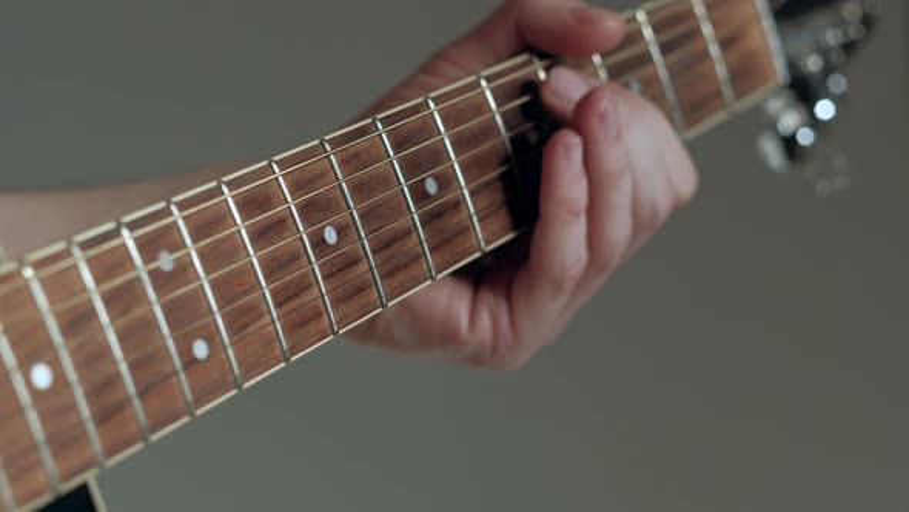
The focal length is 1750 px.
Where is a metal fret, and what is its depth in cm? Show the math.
Pixel: (65, 361)
Edge pixels: (28, 266), (103, 463)
Span in pixels = √((103 - 28)² + (463 - 266)²) = 211 px
Physical span ≈ 5.2 cm
Distance from the camera = focal length · physical span / span in pixels = 1750 · 5.2 / 211 = 43.1 cm
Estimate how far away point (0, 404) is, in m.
0.423
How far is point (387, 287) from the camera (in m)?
0.533
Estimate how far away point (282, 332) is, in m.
0.491
